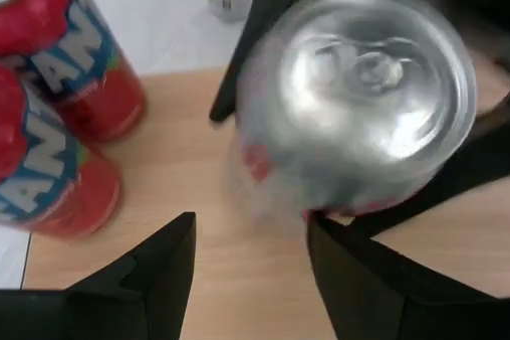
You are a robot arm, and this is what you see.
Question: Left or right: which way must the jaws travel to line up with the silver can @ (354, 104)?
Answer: right

